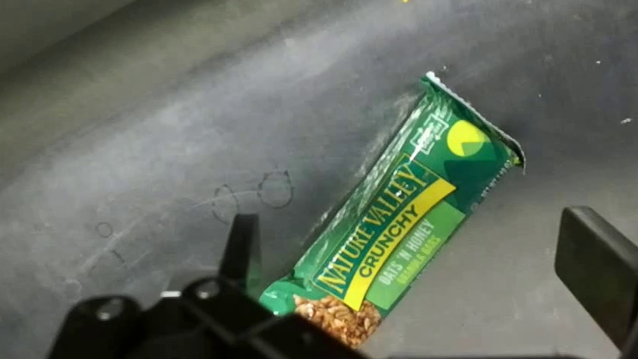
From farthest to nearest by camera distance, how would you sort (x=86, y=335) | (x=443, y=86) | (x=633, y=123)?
(x=633, y=123) → (x=443, y=86) → (x=86, y=335)

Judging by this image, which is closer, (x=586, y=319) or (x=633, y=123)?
(x=633, y=123)

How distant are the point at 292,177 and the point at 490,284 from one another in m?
0.101

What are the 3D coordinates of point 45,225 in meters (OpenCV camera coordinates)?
(-0.117, 0.020, 0.235)

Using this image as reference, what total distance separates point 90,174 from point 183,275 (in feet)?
0.194

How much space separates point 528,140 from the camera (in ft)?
0.755

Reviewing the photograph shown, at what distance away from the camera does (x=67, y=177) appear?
229 millimetres

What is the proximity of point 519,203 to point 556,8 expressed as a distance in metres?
0.079

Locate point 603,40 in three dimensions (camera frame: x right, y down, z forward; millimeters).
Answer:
(110, -54, 218)

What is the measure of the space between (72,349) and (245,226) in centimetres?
5.7

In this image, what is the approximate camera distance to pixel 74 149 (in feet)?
0.740

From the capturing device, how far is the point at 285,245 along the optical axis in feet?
0.796

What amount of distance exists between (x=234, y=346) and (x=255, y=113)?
0.139 metres

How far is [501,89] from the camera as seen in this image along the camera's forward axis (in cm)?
22.3

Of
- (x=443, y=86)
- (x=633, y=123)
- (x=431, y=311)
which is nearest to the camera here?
(x=443, y=86)

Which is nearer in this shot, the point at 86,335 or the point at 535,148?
the point at 86,335

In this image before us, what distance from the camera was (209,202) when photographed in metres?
0.235

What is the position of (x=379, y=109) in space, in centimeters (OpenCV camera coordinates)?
(2.4, -2.8, 22.4)

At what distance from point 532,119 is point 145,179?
0.527 ft

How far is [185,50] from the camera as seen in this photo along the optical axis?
21.4cm

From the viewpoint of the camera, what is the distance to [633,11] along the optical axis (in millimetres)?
215

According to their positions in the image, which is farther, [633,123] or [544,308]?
[544,308]

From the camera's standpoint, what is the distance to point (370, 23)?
214mm
